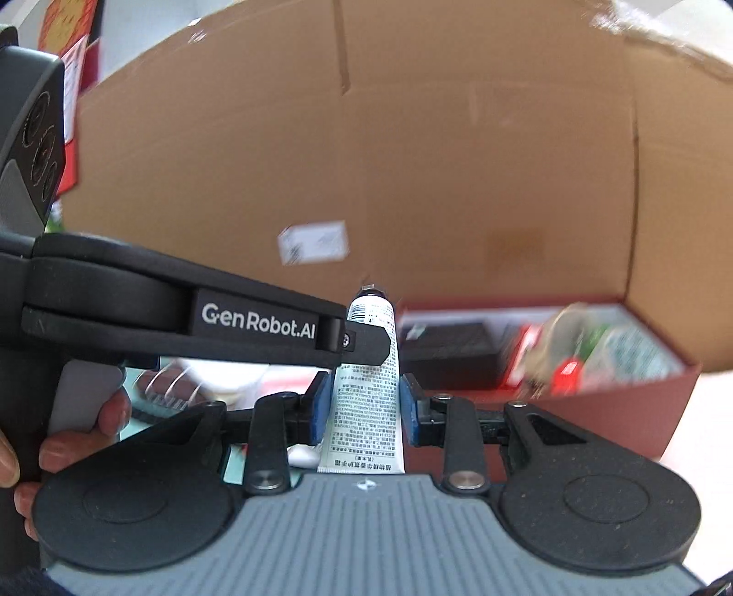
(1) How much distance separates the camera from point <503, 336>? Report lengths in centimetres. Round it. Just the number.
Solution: 31
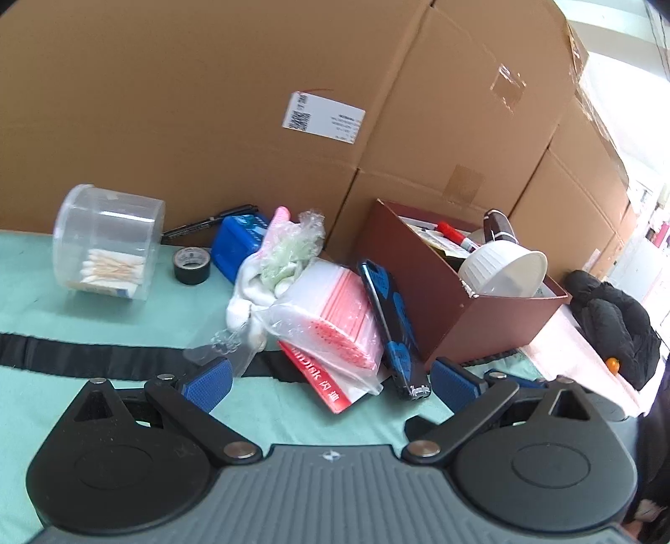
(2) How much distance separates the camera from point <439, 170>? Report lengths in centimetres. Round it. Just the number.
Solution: 37
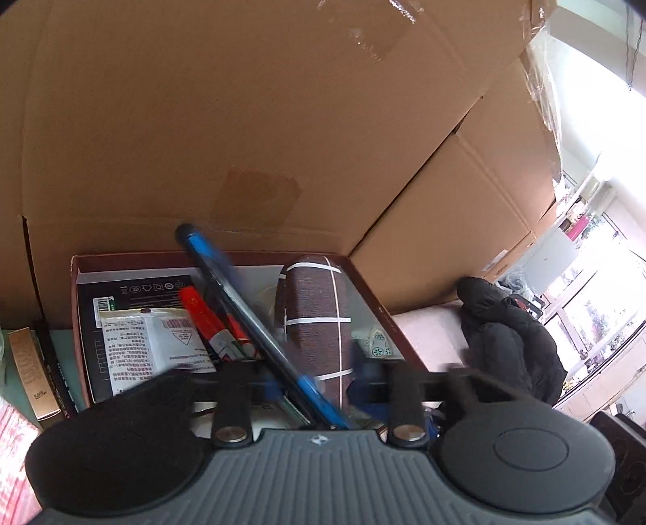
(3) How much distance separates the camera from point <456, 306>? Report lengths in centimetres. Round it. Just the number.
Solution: 75
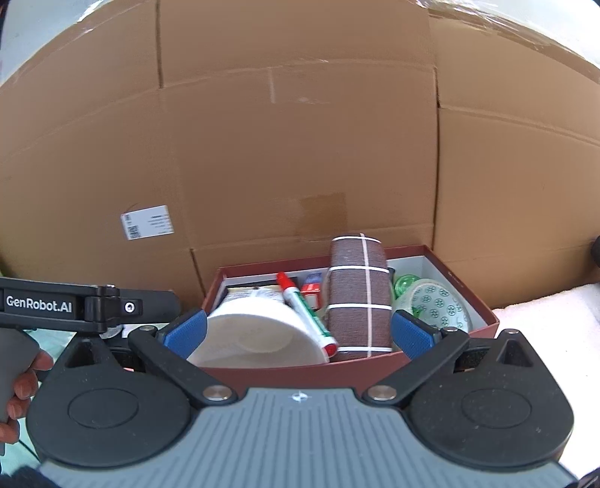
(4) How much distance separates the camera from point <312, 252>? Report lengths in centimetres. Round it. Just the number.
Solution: 35
